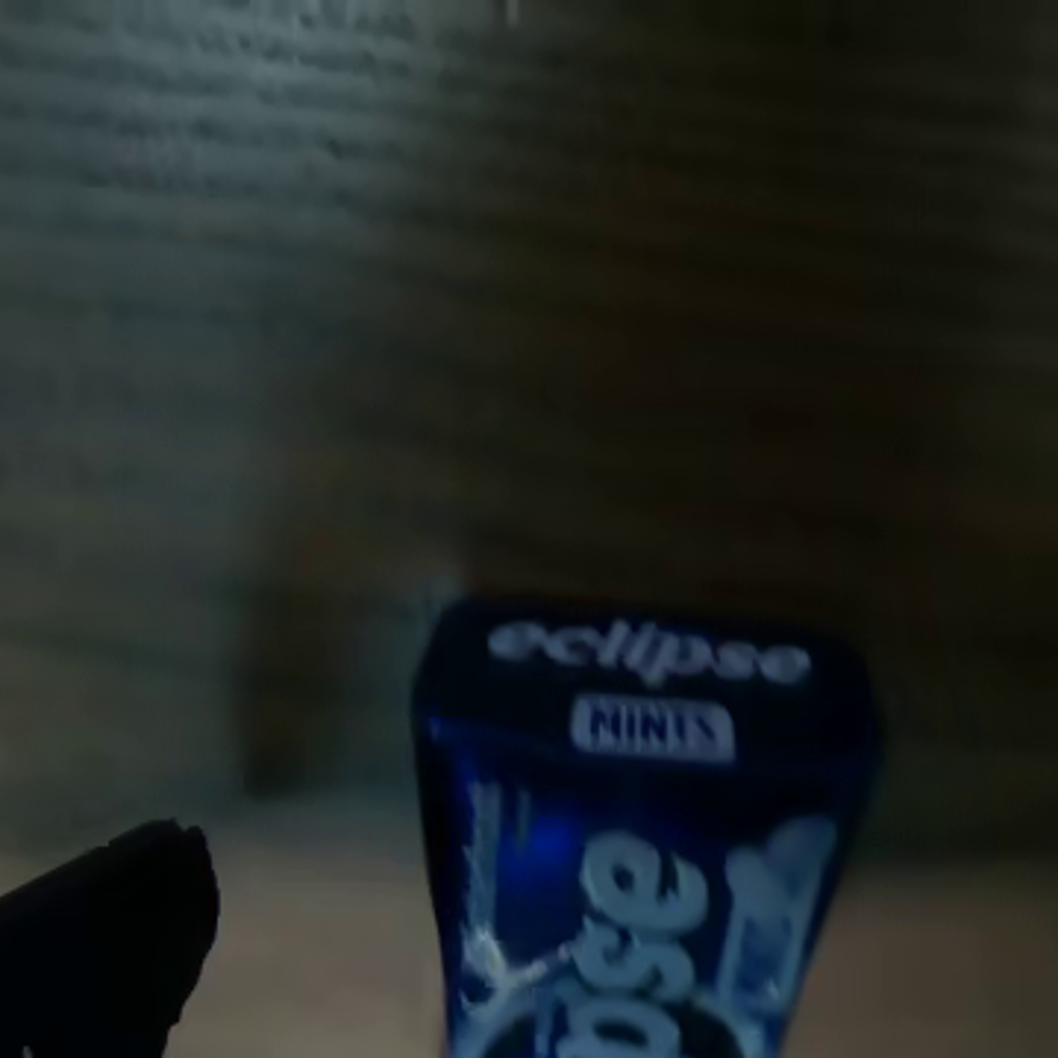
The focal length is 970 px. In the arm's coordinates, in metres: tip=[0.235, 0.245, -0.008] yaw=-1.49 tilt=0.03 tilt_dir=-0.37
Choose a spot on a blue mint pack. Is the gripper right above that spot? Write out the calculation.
Blue mint pack: at (639, 809)
Spot straight below the gripper: (670, 833)
Error right in the image: about -0.002 m
Error up in the image: about 0.019 m
Image right, in the arm's axes = (cos(yaw), sin(yaw)) = (cos(-1.49), sin(-1.49)) = (0.081, -0.997)
Image up, in the arm's axes = (-sin(yaw), cos(yaw)) = (0.997, 0.081)
Move = error right * image right + error up * image up = -0.002 * (0.081, -0.997) + 0.019 * (0.997, 0.081) = (0.019, 0.004) m
Target = tip + move = (0.235, 0.245) + (0.019, 0.004) = (0.254, 0.249) m
Length of the move = sqrt(0.019^2 + 0.004^2) = 0.019 m
Lined up (within 0.02 m)? 0.019 < 0.02, so yes
